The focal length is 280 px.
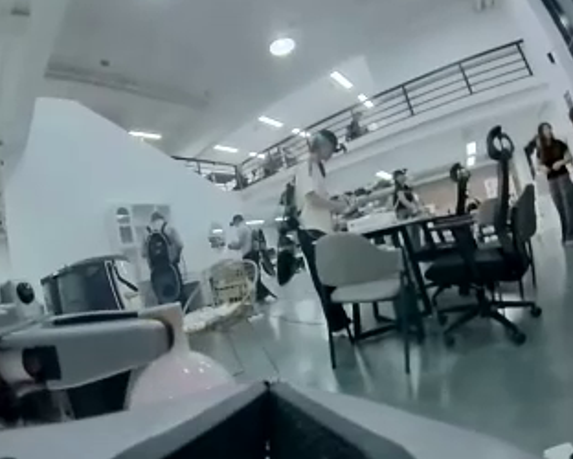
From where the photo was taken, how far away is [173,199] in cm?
425.9

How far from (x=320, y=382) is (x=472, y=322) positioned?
1088 millimetres

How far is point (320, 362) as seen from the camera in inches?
64.08

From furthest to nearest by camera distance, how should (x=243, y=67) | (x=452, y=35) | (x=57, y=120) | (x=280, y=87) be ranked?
(x=280, y=87)
(x=243, y=67)
(x=452, y=35)
(x=57, y=120)

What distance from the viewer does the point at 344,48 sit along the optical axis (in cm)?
577.3

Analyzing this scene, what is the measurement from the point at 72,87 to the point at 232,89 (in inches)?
146.76

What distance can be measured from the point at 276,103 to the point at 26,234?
655.5 cm

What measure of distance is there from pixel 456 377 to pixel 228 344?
194.9 centimetres

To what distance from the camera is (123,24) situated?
3.955m

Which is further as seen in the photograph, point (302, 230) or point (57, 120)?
point (57, 120)

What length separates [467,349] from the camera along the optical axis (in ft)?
4.229

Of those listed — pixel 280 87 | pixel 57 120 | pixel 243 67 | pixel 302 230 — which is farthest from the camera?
pixel 280 87

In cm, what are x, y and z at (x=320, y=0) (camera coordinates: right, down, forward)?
(68.7, -442.3, 454.4)

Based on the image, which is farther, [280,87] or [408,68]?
[280,87]

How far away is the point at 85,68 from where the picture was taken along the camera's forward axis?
178.52 inches

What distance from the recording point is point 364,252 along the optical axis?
1289mm

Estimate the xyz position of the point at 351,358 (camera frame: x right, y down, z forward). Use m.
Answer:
(0.403, 0.786, 1.571)

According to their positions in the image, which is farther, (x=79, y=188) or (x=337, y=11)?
(x=337, y=11)

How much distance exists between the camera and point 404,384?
116.6 cm

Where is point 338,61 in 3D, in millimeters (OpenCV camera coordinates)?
(1274, -4046, 6121)

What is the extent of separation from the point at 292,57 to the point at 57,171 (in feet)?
17.611

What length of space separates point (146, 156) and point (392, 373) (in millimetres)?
4345

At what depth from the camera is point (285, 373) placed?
5.186 ft
